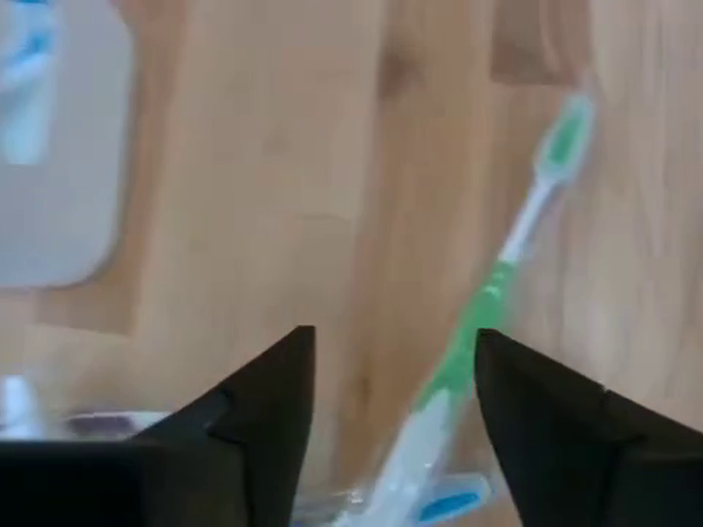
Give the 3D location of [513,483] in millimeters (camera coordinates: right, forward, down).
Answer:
(29, 84, 39)

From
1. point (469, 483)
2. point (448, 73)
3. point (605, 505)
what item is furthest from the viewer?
point (448, 73)

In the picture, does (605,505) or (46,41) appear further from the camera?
(46,41)

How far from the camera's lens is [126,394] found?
7.45 inches

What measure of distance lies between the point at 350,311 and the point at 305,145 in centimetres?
6.9

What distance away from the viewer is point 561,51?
18.2 cm

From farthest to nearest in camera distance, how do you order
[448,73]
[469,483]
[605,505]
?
[448,73] > [469,483] > [605,505]

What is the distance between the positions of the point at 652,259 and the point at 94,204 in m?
0.22

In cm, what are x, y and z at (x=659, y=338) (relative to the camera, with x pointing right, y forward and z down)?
(10.7, 16.4, 2.6)

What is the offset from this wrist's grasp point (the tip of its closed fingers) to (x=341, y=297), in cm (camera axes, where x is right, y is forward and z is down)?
(-1.4, 7.3, -0.6)

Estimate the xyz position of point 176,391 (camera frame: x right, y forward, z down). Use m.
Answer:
(-0.069, 0.186, 0.050)

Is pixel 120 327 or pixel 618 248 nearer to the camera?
pixel 618 248

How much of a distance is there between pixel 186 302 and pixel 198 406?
0.431 feet

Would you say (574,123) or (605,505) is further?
(574,123)

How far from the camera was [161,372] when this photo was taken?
0.19 meters

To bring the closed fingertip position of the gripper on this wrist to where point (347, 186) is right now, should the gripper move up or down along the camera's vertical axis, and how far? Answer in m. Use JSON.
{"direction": "up", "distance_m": 0.049}

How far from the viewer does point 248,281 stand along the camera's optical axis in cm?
18.8

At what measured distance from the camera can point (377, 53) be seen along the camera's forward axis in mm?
193

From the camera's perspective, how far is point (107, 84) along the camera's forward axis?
0.670ft

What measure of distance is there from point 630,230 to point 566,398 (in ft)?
0.41

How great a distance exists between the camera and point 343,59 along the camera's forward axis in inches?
7.66

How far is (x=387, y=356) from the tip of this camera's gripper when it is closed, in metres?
0.07

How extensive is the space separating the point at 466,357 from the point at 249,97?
0.14 metres

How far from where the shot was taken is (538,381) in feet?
0.25

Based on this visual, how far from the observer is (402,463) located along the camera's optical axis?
0.17 meters

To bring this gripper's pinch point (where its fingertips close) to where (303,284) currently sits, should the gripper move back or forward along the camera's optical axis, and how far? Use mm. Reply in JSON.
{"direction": "forward", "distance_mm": 76}

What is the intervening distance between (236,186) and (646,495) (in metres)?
0.17
